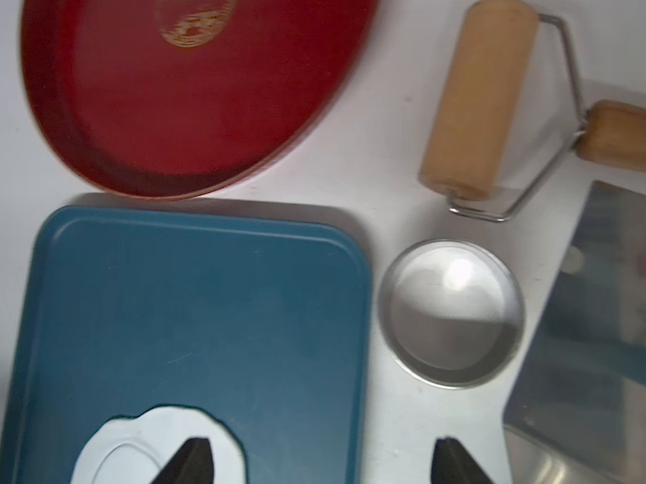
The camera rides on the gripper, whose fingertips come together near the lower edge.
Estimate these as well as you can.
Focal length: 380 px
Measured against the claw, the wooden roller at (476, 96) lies right.
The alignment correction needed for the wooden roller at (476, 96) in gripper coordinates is 78 mm to the right and 61 mm up.
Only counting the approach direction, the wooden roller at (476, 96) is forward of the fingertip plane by 144 mm.
